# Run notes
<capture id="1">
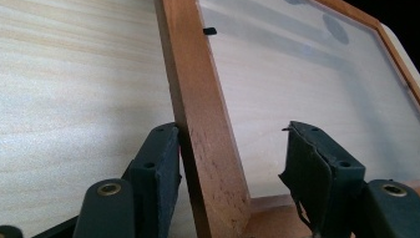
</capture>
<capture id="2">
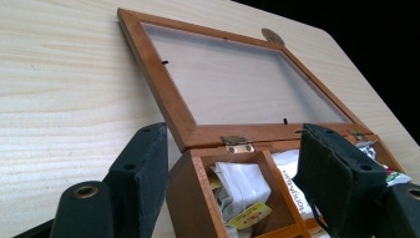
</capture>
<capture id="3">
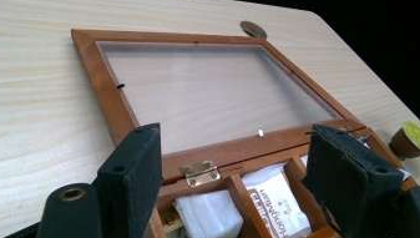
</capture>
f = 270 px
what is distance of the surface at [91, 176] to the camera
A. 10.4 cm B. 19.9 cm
B
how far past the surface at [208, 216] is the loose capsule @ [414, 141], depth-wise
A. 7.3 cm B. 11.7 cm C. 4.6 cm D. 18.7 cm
D
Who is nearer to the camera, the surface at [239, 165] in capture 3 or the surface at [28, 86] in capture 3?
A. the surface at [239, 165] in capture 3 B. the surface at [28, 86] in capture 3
A
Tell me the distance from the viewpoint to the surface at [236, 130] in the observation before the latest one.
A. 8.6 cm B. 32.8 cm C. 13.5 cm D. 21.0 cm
D
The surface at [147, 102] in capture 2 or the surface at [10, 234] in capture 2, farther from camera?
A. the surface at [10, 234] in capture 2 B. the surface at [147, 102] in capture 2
B
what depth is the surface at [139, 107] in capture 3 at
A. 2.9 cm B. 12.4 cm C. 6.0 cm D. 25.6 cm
D
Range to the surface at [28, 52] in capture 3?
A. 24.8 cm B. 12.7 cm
A
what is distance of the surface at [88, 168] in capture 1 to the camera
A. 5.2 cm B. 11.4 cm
B
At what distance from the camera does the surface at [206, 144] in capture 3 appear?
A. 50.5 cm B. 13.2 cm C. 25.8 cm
C
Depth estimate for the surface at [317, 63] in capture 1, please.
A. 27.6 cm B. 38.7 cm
A
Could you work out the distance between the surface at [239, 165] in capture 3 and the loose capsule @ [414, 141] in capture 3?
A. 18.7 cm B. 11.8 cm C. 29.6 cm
C
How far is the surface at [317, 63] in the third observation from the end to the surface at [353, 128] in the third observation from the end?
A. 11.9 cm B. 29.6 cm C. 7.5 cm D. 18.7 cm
C
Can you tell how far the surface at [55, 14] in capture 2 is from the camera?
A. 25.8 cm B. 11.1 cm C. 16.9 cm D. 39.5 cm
A
